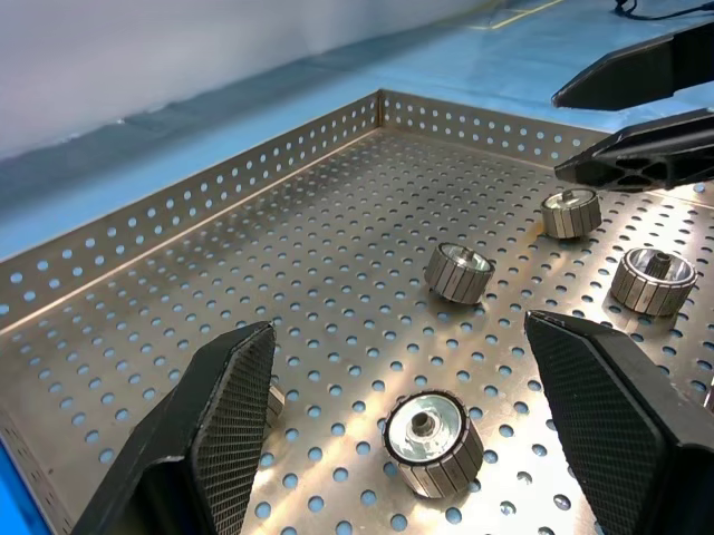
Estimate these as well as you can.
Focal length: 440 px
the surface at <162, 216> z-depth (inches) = 13
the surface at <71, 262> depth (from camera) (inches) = 12
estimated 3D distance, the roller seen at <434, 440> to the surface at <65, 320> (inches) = 9
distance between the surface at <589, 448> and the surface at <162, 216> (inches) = 13
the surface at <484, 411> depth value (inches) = 8
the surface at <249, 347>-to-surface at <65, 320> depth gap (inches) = 7
